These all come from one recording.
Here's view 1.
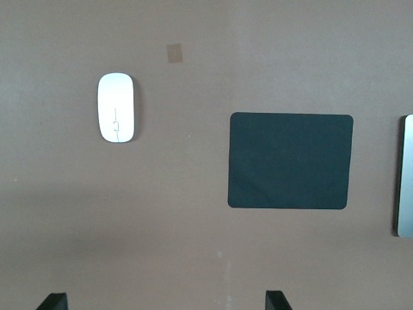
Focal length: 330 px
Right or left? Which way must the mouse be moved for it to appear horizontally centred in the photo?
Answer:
Right.
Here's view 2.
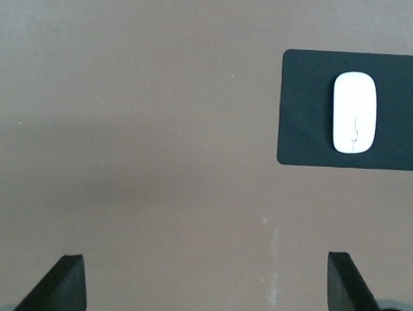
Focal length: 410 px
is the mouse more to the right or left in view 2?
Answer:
Right.
